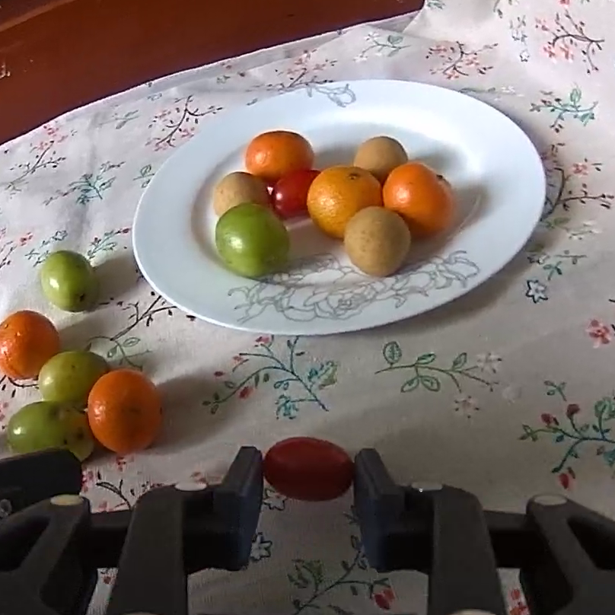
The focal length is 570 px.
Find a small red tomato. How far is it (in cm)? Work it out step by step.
Location: (302, 467)
Opposite edges: (308, 437), (308, 500)
Apparent span = 500 − 437 = 63 px
Real span ≈ 1.6 cm
Distance from the camera = focal length × real span ÷ apparent span = 570 × 1.6 ÷ 63 = 14.5 cm
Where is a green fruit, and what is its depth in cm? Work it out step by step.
Location: (251, 237)
Opposite edges: (240, 205), (264, 276)
Apparent span = √((264 − 240)² + (276 − 205)²) = 75 px
Real span ≈ 3.2 cm
Distance from the camera = focal length × real span ÷ apparent span = 570 × 3.2 ÷ 75 = 24.3 cm
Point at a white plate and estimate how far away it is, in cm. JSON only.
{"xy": [484, 154], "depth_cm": 27.0}
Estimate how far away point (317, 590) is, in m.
0.156
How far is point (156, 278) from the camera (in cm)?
24.6
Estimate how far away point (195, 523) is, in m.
0.095
